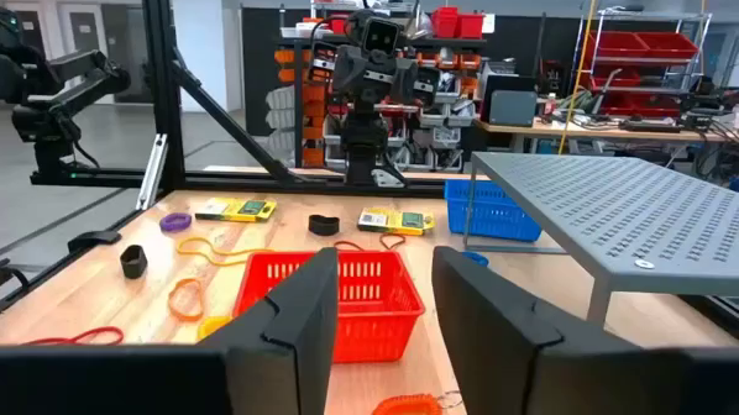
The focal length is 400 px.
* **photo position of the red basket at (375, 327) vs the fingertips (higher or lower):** lower
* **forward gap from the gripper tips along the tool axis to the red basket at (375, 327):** 6.7 in
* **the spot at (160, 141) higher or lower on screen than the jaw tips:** higher
